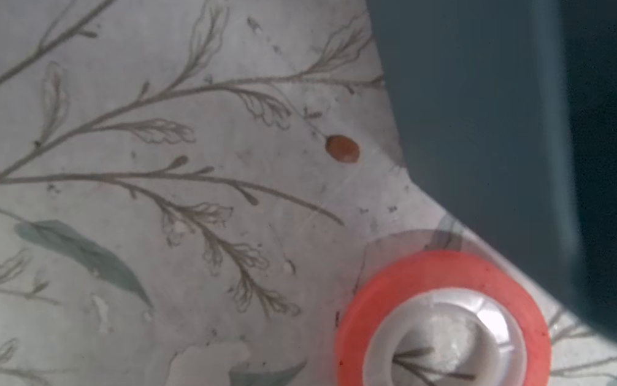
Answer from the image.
Prompt: Depth estimate for the spot at pixel (x=141, y=272), please. Measure in cm.
Response: 9.7 cm

Prompt: Depth estimate for the spot at pixel (x=171, y=3), please. Measure in cm.
Response: 8.7 cm

Prompt: Depth estimate for the spot at pixel (x=65, y=87), please. Measure in cm.
Response: 9.0 cm

Prompt: Depth estimate for the spot at pixel (x=245, y=319), please. Measure in cm.
Response: 9.9 cm

